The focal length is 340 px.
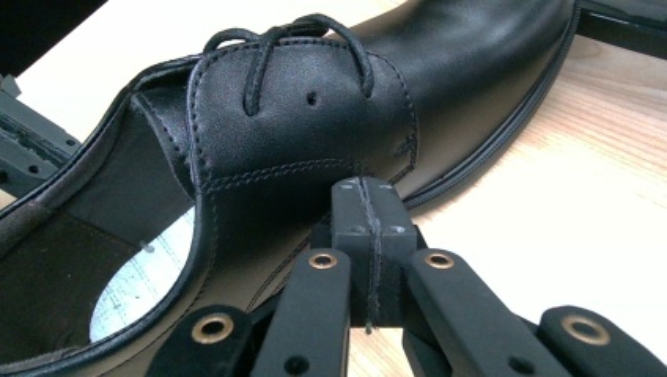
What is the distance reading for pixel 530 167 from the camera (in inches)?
6.27

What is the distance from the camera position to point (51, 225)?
0.420ft

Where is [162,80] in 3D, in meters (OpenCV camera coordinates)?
(-0.051, -0.032, 0.102)

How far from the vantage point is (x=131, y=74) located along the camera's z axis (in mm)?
289

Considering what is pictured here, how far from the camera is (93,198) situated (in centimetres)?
12.9

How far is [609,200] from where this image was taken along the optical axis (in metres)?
0.144

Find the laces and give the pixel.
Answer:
(258, 73)

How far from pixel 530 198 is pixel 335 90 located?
4.19 inches

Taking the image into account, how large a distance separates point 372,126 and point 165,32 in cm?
27.5

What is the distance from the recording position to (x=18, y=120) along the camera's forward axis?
0.138 meters

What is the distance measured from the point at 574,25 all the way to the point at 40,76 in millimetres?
442

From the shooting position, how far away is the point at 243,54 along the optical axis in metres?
0.094

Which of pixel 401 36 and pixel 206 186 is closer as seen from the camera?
pixel 206 186

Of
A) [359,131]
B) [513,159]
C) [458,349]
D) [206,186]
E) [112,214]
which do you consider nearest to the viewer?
[458,349]

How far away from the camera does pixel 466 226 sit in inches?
6.15

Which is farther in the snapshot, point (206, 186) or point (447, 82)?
point (447, 82)

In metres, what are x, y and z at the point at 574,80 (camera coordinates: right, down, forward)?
(0.122, -0.054, 0.171)

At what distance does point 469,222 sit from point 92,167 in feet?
0.515
